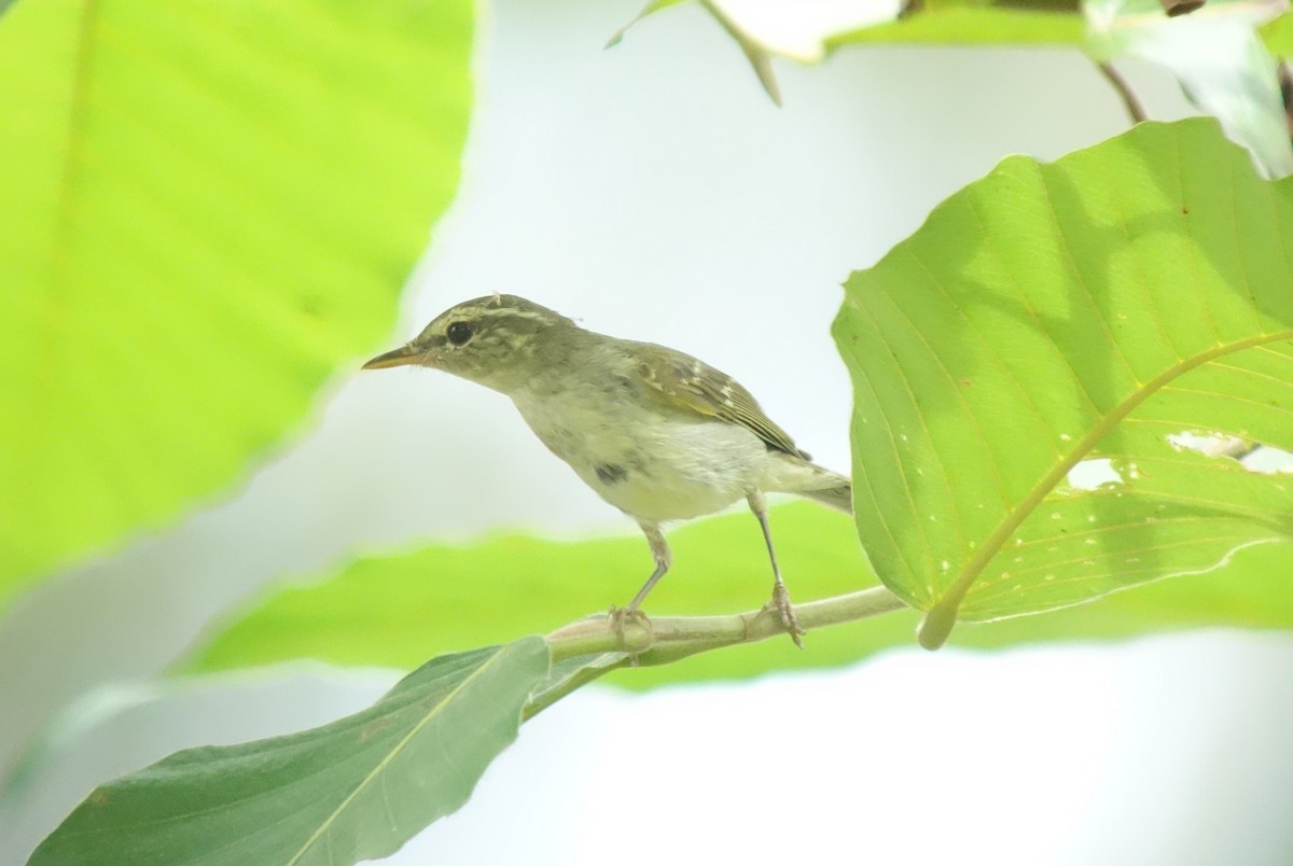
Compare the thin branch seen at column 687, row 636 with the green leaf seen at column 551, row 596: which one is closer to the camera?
The thin branch.
